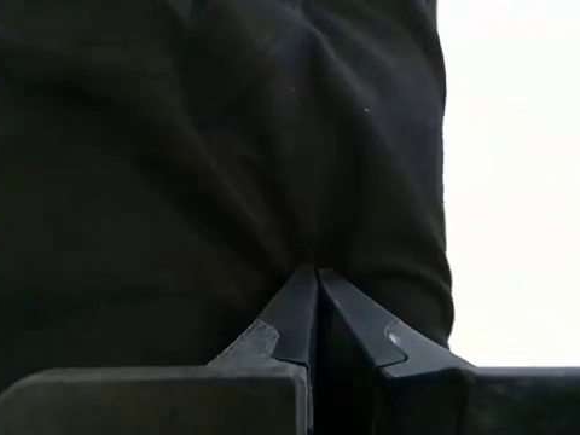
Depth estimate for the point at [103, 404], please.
4cm.
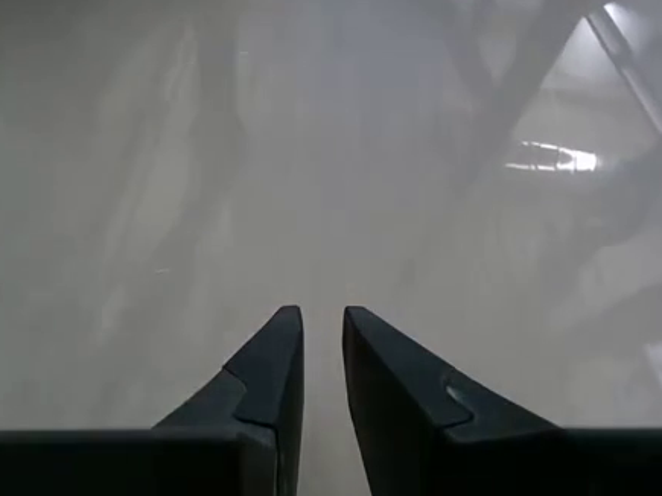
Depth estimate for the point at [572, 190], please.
22cm.
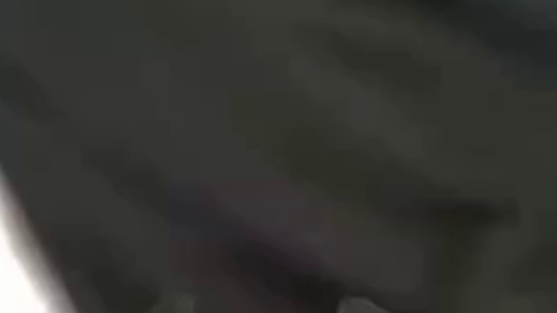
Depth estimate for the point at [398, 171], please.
25cm.
